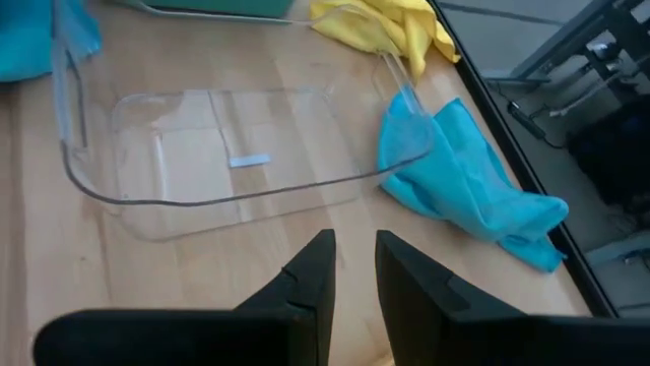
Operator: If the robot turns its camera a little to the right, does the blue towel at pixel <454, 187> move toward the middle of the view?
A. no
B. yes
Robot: B.
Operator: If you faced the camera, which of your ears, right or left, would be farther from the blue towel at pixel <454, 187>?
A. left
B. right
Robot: B.
